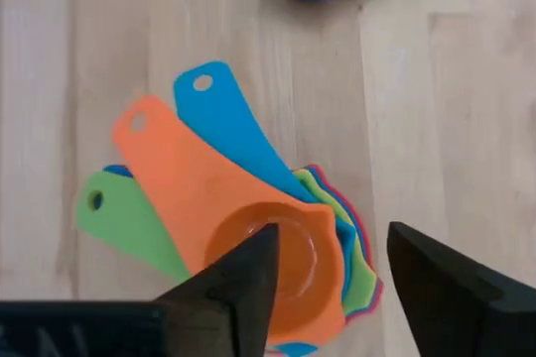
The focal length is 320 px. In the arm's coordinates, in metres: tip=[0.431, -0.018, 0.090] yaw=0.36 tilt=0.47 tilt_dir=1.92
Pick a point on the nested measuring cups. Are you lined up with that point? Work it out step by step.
Nested measuring cups: pixel (302, 260)
Where the gripper would land: (326, 230)
Gap right in the image ≈ -0.009 m
Gap up in the image ≈ -0.014 m
Image right, in the arm's axes = (cos(yaw), sin(yaw)) = (cos(0.36), sin(0.36)) = (0.936, 0.352)
Image up, in the arm's axes = (-sin(yaw), cos(yaw)) = (-0.352, 0.936)
Move = gap right × image right + gap up × image up = -0.009 × (0.936, 0.352) + (-0.014) × (-0.352, 0.936) = (-0.003, -0.016) m
Target = tip + move = (0.431, -0.018) + (-0.003, -0.016) = (0.428, -0.034) m
Length of the move = √((-0.003)² + (-0.016)²) = 0.016 m
Lined up (within 0.02 m)? 0.016 < 0.02, so yes
